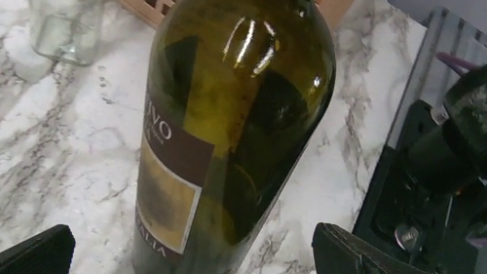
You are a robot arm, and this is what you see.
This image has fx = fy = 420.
1. What depth does the camera see the bottle located at <241, 68> at? A rough figure will do. Reply in plain English.
14 centimeters from the camera.
2. Is the bottle located at <241, 68> on the left or right of the gripper as seen in the photo? Reply in plain English.
Hmm, right.
